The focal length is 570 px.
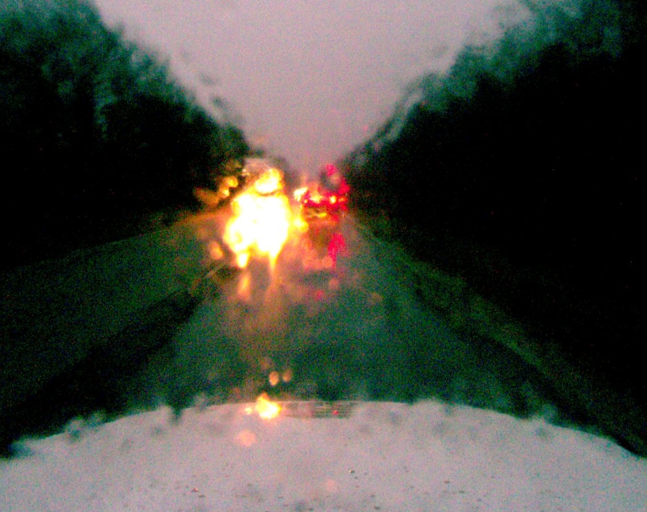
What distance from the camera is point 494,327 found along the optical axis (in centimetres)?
651

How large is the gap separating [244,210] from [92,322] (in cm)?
3436

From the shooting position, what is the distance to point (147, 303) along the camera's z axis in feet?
25.6

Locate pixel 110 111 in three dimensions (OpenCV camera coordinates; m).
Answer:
(-11.08, -7.42, 28.54)

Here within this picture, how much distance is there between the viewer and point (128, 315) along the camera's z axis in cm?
723

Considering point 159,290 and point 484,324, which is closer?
point 484,324

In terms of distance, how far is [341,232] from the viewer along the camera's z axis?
23.3 metres

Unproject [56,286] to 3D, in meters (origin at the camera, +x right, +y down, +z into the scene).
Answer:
(-4.23, 0.47, 9.00)

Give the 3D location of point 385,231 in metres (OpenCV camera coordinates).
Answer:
(2.18, -0.88, 20.06)

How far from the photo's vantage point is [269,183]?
40.7 m

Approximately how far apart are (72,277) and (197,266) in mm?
2284

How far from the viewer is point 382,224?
22.9 meters

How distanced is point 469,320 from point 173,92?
32.6m

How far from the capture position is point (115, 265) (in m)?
11.5

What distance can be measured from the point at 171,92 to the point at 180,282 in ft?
96.1

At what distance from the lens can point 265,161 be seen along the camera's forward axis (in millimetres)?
41935

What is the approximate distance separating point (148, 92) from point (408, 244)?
90.1 feet

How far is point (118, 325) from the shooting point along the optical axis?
650 centimetres

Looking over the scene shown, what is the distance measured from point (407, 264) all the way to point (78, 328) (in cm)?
680
